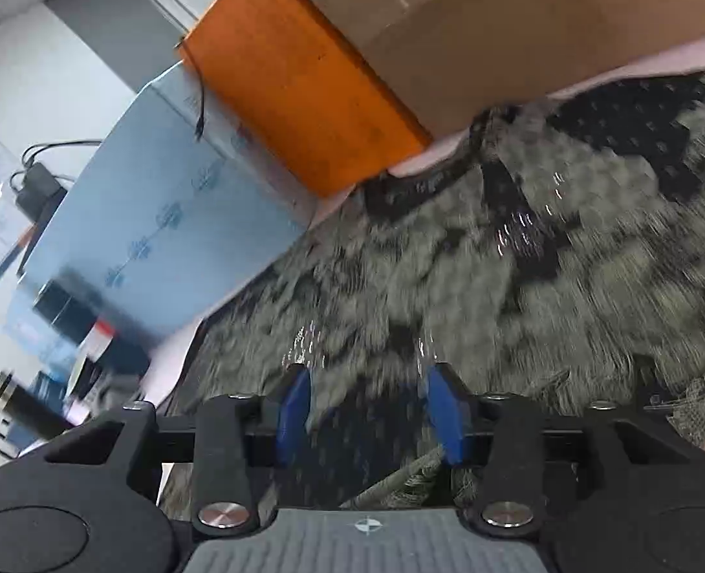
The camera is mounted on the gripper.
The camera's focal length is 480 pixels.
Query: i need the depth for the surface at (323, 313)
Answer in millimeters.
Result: 439
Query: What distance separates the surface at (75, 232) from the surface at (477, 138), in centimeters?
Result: 58.7
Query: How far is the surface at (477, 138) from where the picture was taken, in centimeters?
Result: 43.7
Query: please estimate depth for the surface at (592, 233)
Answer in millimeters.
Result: 266
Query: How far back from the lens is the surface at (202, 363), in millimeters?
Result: 573
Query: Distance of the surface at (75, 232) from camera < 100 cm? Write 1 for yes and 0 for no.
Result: 1
